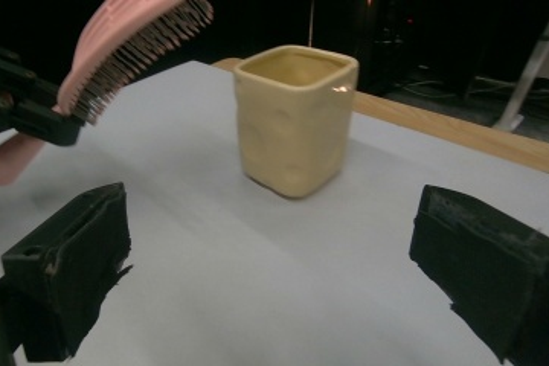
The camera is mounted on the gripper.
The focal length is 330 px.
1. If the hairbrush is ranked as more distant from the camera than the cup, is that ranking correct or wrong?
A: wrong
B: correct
A
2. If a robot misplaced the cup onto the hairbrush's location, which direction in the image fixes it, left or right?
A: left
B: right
B
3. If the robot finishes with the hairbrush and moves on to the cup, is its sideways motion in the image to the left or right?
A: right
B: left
A
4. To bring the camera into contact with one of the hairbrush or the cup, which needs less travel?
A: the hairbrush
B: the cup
A
